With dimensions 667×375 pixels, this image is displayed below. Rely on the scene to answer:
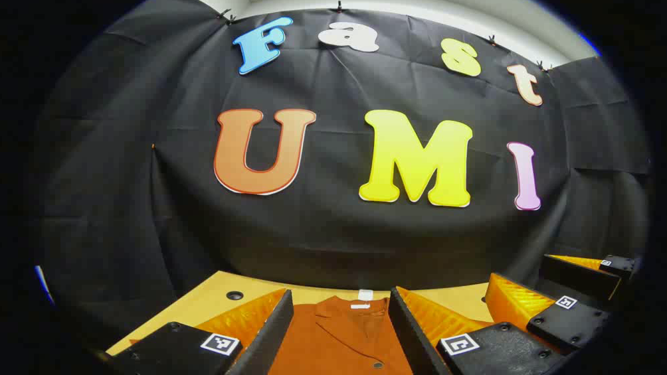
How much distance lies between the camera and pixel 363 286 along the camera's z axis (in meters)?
0.586

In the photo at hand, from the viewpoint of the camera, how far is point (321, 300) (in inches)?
20.85

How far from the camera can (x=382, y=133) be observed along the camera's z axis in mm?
578

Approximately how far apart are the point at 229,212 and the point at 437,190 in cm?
61.1

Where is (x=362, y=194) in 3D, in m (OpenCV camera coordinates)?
(0.077, 0.020, 0.561)

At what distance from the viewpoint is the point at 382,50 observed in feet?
2.012

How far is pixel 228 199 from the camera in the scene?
57.3cm

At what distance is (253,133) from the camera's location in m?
0.594

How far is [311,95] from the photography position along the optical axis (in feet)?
1.972

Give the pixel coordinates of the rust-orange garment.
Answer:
[337, 366]

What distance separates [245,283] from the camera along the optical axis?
22.78 inches

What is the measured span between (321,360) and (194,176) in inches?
26.48

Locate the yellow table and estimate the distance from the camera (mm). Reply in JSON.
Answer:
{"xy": [208, 299], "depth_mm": 444}

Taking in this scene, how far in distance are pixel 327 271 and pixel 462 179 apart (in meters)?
0.518

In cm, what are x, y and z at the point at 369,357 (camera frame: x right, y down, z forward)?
(7.0, 39.9, 30.0)

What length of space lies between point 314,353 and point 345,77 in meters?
0.847
